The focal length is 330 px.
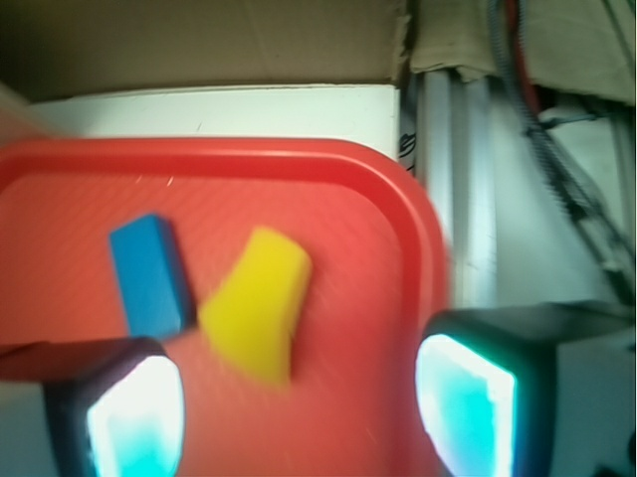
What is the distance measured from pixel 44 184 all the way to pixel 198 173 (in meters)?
0.11

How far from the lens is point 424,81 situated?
17.6 centimetres

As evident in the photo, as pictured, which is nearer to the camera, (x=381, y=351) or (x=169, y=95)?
(x=381, y=351)

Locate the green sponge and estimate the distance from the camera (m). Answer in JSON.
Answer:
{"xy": [257, 306], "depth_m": 0.137}

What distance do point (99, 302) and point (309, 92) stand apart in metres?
0.17

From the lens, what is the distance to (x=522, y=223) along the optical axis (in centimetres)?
15.5

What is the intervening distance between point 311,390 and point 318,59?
0.556 ft

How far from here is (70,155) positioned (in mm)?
181

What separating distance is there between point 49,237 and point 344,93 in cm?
19.3

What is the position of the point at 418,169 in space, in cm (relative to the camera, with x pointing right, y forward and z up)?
(6.0, 16.8, 3.8)

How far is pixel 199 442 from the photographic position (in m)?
0.15

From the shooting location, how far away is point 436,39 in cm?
16.6

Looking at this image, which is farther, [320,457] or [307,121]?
[307,121]

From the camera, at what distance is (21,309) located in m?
0.18

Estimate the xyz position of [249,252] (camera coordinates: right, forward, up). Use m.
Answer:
(-0.023, 0.144, -0.004)

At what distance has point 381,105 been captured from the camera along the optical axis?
18.3 centimetres

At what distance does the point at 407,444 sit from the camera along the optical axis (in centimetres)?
13.3
